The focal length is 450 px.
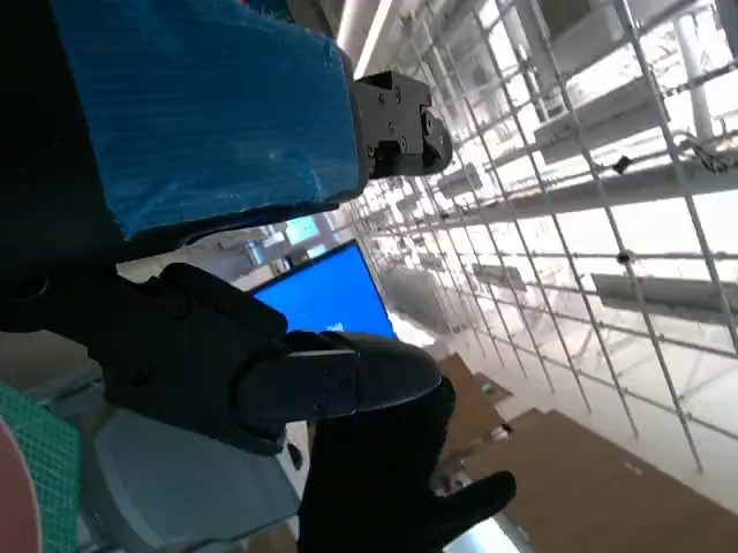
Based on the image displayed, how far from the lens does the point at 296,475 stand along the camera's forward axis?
1227 millimetres

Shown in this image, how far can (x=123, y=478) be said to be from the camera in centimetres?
104.5

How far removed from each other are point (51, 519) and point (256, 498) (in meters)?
0.708

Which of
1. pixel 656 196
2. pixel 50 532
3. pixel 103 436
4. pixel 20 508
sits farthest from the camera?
pixel 656 196

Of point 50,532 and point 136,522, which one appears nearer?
point 50,532

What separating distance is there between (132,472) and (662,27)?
2956 mm

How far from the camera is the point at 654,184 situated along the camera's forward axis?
8.751 feet

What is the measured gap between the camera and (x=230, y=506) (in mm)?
1067

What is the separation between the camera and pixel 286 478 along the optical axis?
3.490 feet

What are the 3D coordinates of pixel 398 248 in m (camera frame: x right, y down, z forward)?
(0.402, -0.408, 5.912)

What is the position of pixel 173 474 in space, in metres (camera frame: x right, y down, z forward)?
(-0.454, 0.456, 1.050)

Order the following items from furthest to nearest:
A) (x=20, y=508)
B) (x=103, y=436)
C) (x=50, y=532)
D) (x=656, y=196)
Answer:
(x=656, y=196)
(x=103, y=436)
(x=50, y=532)
(x=20, y=508)

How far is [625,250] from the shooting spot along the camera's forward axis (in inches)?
122.12

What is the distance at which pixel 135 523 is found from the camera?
3.488 feet

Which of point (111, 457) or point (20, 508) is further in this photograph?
point (111, 457)

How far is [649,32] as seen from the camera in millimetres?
2346

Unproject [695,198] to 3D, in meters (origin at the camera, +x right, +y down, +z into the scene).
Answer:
(1.826, -0.450, 2.489)

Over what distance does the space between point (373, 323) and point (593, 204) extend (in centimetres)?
244.3

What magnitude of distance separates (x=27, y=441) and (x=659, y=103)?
116.36 inches

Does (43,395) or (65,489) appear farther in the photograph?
(43,395)

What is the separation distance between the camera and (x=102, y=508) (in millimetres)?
1051

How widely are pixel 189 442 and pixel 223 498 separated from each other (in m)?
0.156

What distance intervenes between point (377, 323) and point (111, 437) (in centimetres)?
77.2
